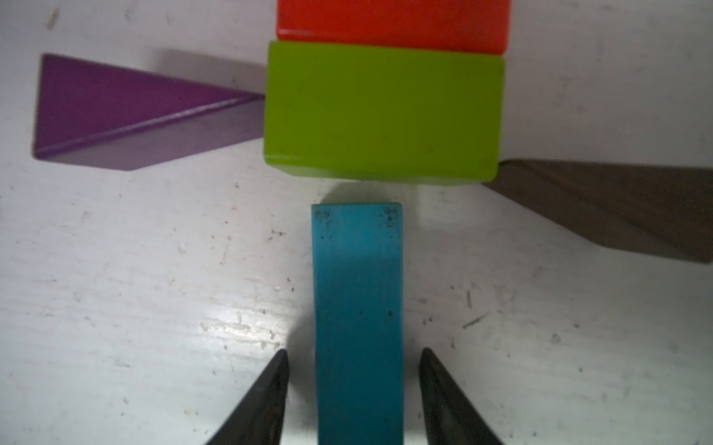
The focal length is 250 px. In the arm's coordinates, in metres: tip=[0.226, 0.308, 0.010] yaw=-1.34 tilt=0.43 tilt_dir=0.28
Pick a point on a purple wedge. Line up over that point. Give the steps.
Purple wedge: pixel (127, 111)
Spot straight below the gripper: (356, 362)
Gap right in the picture ~ -0.060 m
Gap up in the picture ~ 0.078 m
Picture right, in the arm's axes = (cos(yaw), sin(yaw)) = (cos(-1.34), sin(-1.34)) = (0.229, -0.973)
Picture up, in the arm's axes = (-sin(yaw), cos(yaw)) = (0.973, 0.229)
Move = gap right * picture right + gap up * picture up = -0.060 * (0.229, -0.973) + 0.078 * (0.973, 0.229) = (0.062, 0.076) m
Target = tip + move = (0.226, 0.308) + (0.062, 0.076) = (0.288, 0.384) m
Distance to move = sqrt(0.062**2 + 0.076**2) = 0.098 m
Lined up to begin with (within 0.02 m)? 0.098 >= 0.02, so no
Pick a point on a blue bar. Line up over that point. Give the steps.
Blue bar: pixel (359, 307)
Spot straight below the gripper: (356, 362)
Gap right in the picture ~ 0.001 m
Gap up in the picture ~ 0.025 m
Picture right, in the arm's axes = (cos(yaw), sin(yaw)) = (cos(-1.34), sin(-1.34)) = (0.229, -0.973)
Picture up, in the arm's axes = (-sin(yaw), cos(yaw)) = (0.973, 0.229)
Move = gap right * picture right + gap up * picture up = 0.001 * (0.229, -0.973) + 0.025 * (0.973, 0.229) = (0.025, 0.005) m
Target = tip + move = (0.226, 0.308) + (0.025, 0.005) = (0.251, 0.313) m
Distance to move = sqrt(0.025**2 + 0.005**2) = 0.025 m
Lined up to begin with (within 0.02 m)? 0.025 >= 0.02, so no
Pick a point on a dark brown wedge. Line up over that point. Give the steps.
Dark brown wedge: pixel (617, 208)
Spot straight below the gripper: (356, 362)
Gap right in the picture ~ 0.070 m
Gap up in the picture ~ 0.056 m
Picture right, in the arm's axes = (cos(yaw), sin(yaw)) = (cos(-1.34), sin(-1.34)) = (0.229, -0.973)
Picture up, in the arm's axes = (-sin(yaw), cos(yaw)) = (0.973, 0.229)
Move = gap right * picture right + gap up * picture up = 0.070 * (0.229, -0.973) + 0.056 * (0.973, 0.229) = (0.071, -0.055) m
Target = tip + move = (0.226, 0.308) + (0.071, -0.055) = (0.297, 0.253) m
Distance to move = sqrt(0.071**2 + (-0.055)**2) = 0.090 m
Lined up to begin with (within 0.02 m)? 0.090 >= 0.02, so no
